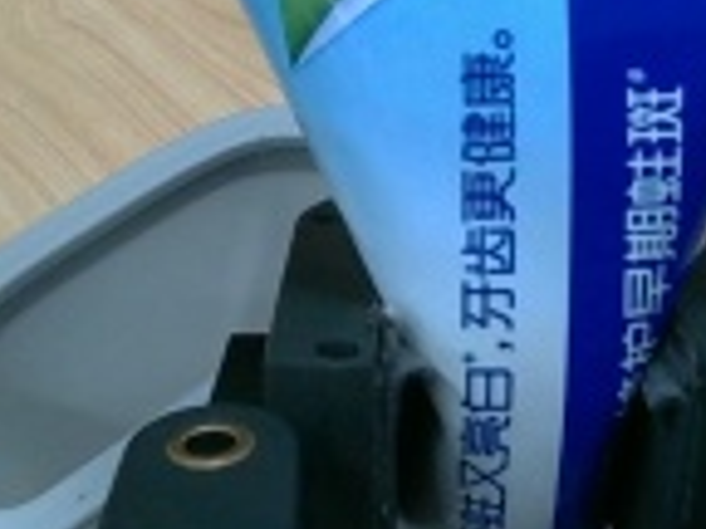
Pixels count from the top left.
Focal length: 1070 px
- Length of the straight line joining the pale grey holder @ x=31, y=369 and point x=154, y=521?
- 8.7 cm
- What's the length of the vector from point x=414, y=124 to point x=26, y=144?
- 24.8 cm
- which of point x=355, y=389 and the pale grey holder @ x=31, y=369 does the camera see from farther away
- the pale grey holder @ x=31, y=369
